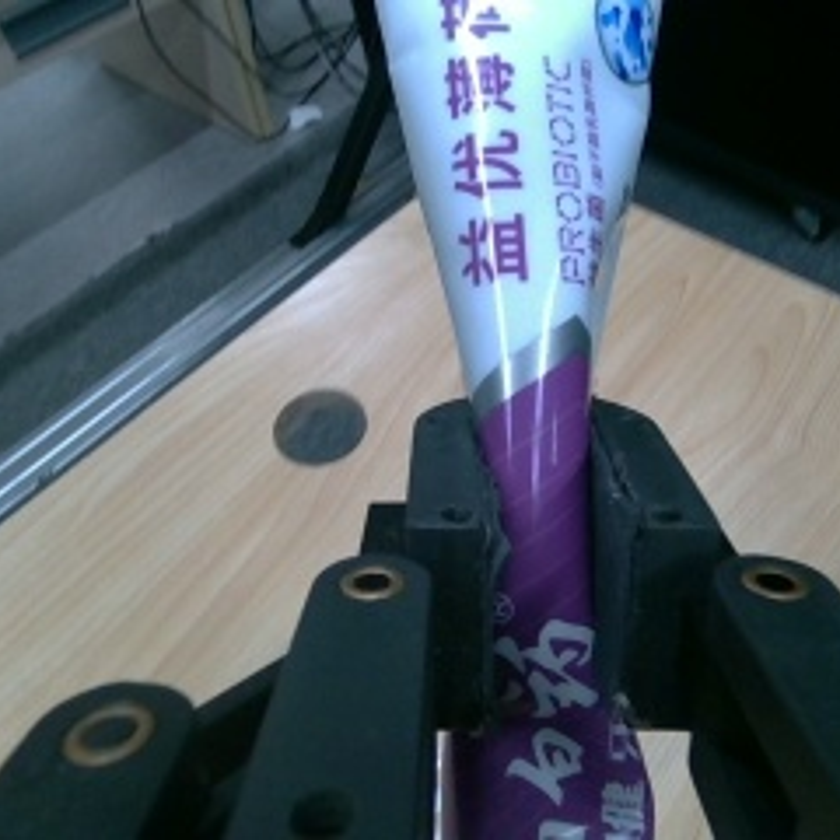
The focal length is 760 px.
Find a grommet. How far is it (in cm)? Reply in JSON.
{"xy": [323, 425], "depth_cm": 40.5}
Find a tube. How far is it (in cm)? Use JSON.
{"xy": [533, 225], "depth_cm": 8.9}
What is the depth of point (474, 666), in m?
0.080
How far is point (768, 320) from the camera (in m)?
0.427
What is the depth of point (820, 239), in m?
1.301
